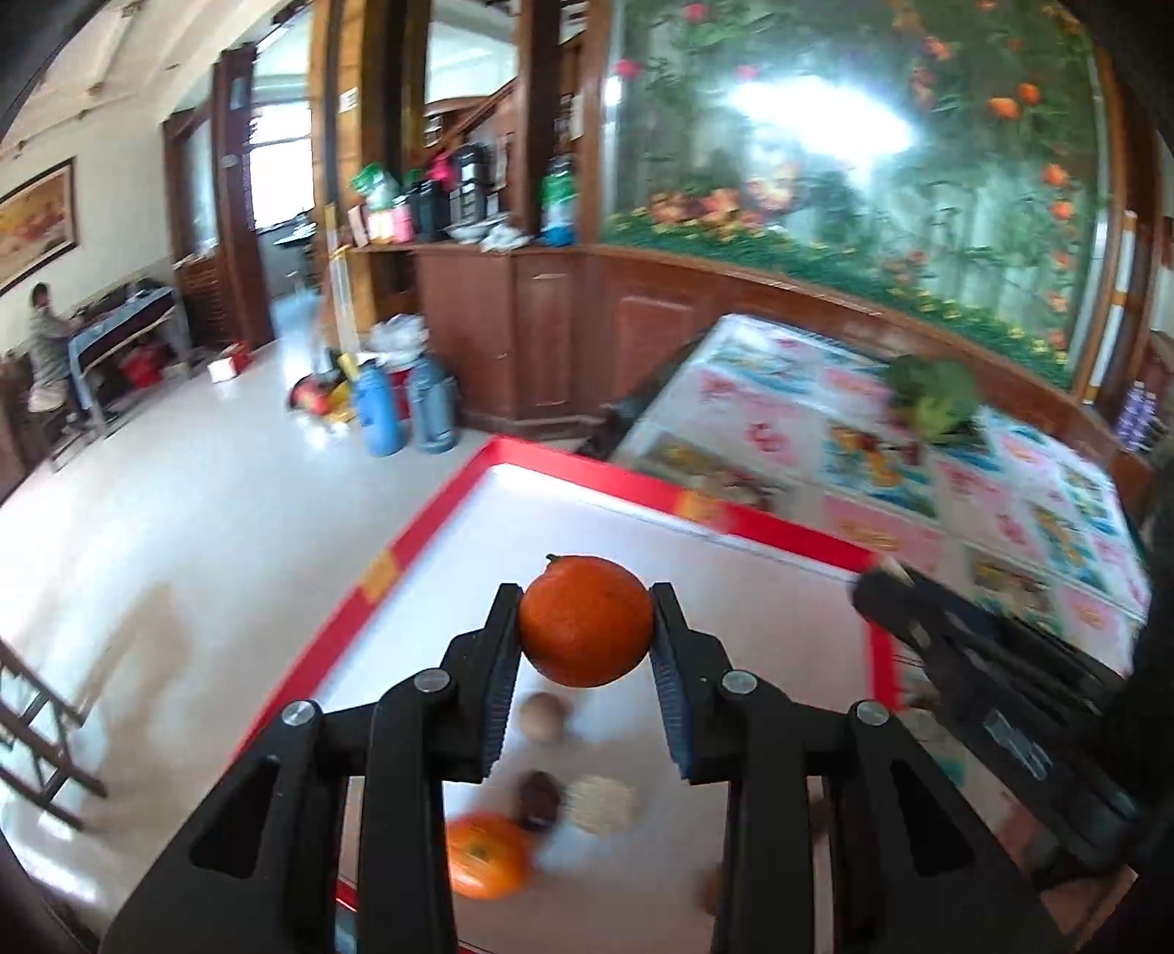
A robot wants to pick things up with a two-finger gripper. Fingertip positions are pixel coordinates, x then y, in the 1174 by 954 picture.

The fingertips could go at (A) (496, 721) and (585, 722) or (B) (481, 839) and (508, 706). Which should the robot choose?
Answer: A

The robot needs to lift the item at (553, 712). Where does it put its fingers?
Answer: [[492, 721], [589, 725]]

